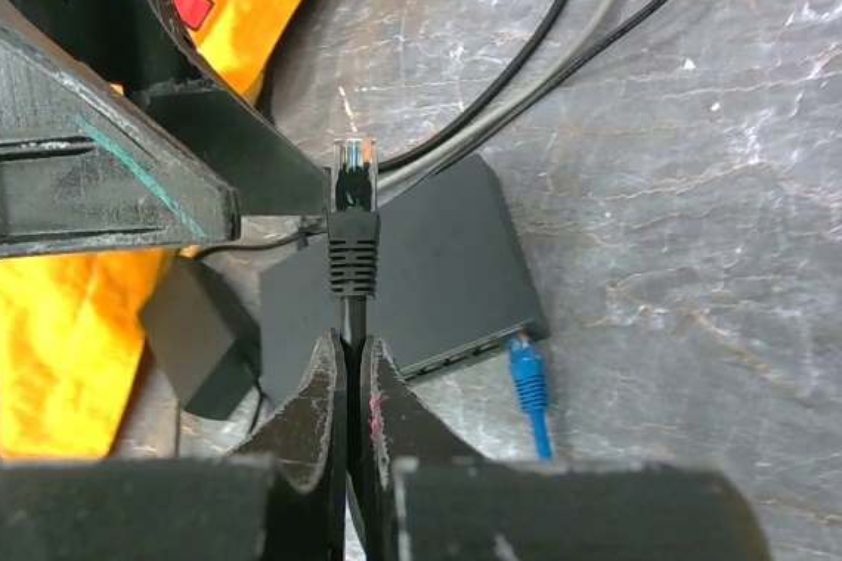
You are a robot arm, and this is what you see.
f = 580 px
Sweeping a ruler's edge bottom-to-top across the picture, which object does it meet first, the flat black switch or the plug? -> The flat black switch.
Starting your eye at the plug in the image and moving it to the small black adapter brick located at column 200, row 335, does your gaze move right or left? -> Left.
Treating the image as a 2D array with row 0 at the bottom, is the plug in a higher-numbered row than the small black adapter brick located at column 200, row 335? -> Yes.
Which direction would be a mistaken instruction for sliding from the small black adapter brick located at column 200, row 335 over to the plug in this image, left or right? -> Left.
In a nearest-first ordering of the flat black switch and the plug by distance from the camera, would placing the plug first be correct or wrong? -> Correct.
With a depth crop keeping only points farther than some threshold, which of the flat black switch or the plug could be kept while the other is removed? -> The flat black switch.
